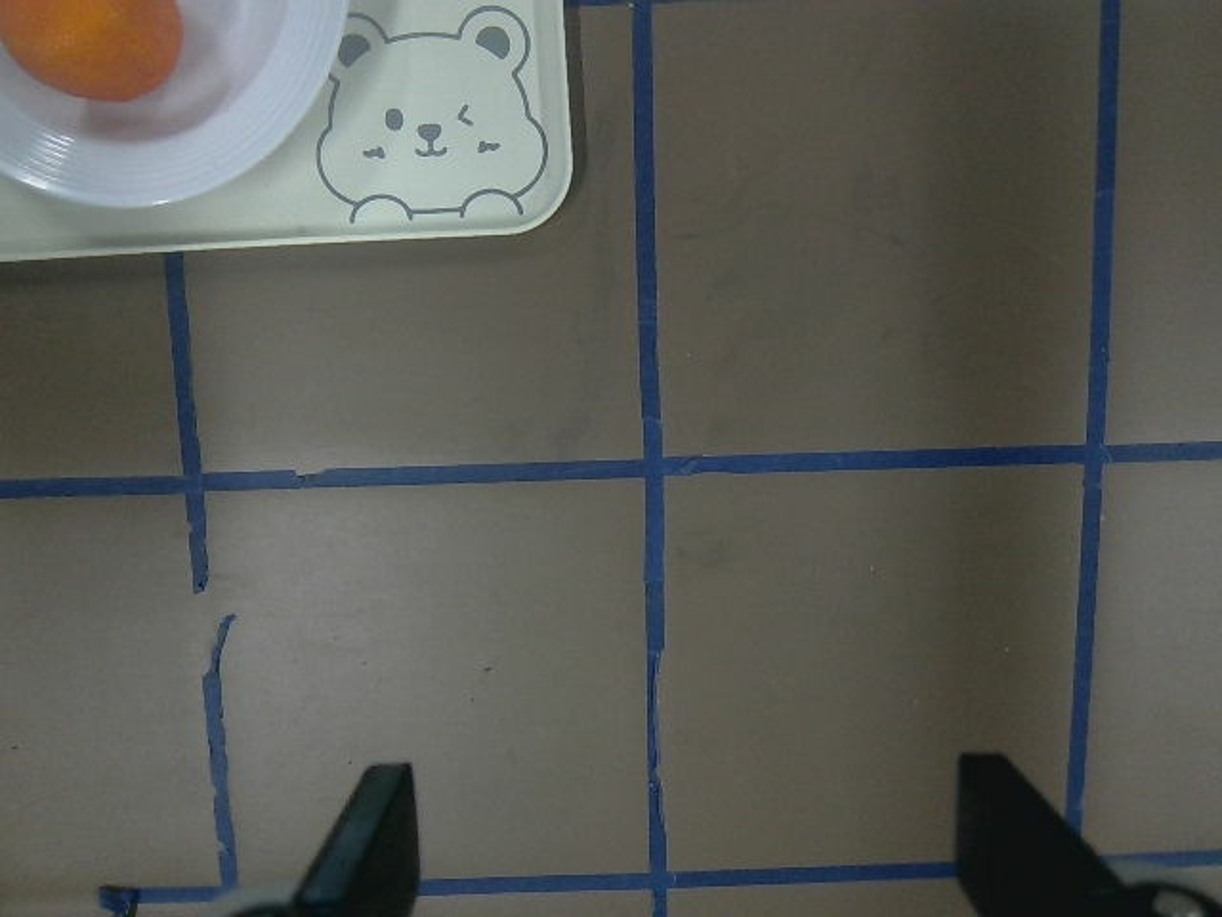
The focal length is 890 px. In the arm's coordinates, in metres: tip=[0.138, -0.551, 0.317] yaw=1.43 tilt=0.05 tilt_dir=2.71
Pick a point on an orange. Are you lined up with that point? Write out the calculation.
Orange: at (96, 39)
Where the gripper would land: (631, 526)
Offset right in the picture: about -0.235 m
Offset up in the picture: about 0.235 m
Picture right, in the arm's axes = (cos(yaw), sin(yaw)) = (cos(1.43), sin(1.43)) = (0.140, 0.990)
Picture up, in the arm's axes = (-sin(yaw), cos(yaw)) = (-0.990, 0.140)
Move = offset right * picture right + offset up * picture up = -0.235 * (0.140, 0.990) + 0.235 * (-0.990, 0.140) = (-0.266, -0.200) m
New position = tip + move = (0.138, -0.551) + (-0.266, -0.200) = (-0.128, -0.751) m
Length of the move = sqrt((-0.266)^2 + (-0.200)^2) = 0.333 m
Lined up (within 0.02 m)? 0.333 >= 0.02, so no
